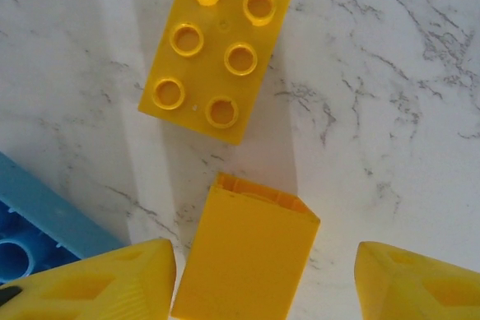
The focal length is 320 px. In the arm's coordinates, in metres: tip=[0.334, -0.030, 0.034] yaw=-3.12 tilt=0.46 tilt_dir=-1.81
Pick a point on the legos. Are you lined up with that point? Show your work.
Legos: at (216, 51)
Where the gripper would land: (265, 257)
Error right in the image ≈ -0.015 m
Error up in the image ≈ 0.059 m
Image right, in the arm's axes = (cos(yaw), sin(yaw)) = (cos(-3.12), sin(-3.12)) = (-1.000, -0.022)
Image up, in the arm's axes = (-sin(yaw), cos(yaw)) = (0.022, -1.000)
Move = error right × image right + error up × image up = -0.015 × (-1.000, -0.022) + 0.059 × (0.022, -1.000) = (0.016, -0.059) m
Goal = tip + move = (0.334, -0.030) + (0.016, -0.059) = (0.350, -0.089) m
Distance to move = √(0.016² + (-0.059)²) = 0.061 m
Lined up (within 0.02 m)? 0.061 ≥ 0.02, so no
